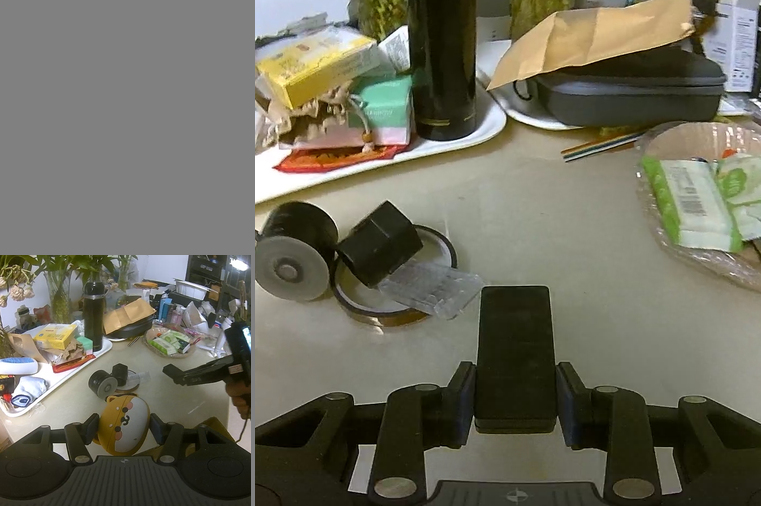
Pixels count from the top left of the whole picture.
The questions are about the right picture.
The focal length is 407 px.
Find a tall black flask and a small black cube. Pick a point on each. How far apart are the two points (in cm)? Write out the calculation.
Tall black flask: at (442, 19), depth: about 29.6 cm
Small black cube: at (381, 251), depth: about 24.4 cm
Gap across the image: about 20.7 cm
Depth gap = 29.6 - 24.4 = 5.2 cm
Total distance = sqrt(gap across the image^2 + depth gap^2) = sqrt(20.7^2 + 5.2^2) = 21.3 cm
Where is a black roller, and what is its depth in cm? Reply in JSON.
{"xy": [294, 258], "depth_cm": 23.0}
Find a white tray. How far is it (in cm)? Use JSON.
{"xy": [490, 126], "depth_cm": 38.7}
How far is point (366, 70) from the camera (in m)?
0.329
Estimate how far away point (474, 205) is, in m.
0.327
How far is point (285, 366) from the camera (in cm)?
22.4
